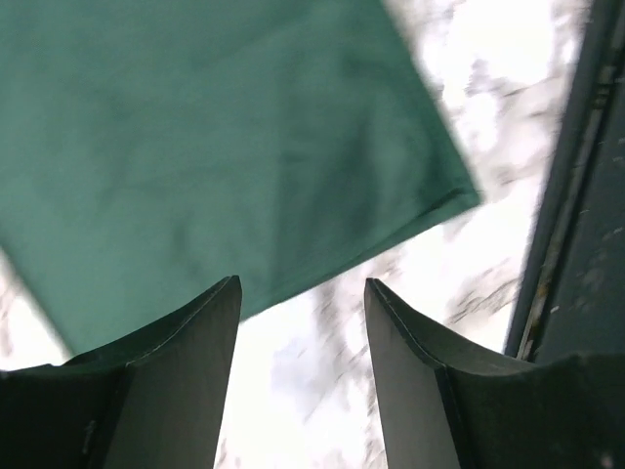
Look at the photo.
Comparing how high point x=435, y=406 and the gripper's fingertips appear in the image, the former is lower.
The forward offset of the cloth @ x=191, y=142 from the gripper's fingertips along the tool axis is 8.1 centimetres.
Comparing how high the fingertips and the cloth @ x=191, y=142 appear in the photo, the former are lower.
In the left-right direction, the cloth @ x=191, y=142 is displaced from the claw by 5.6 centimetres left.
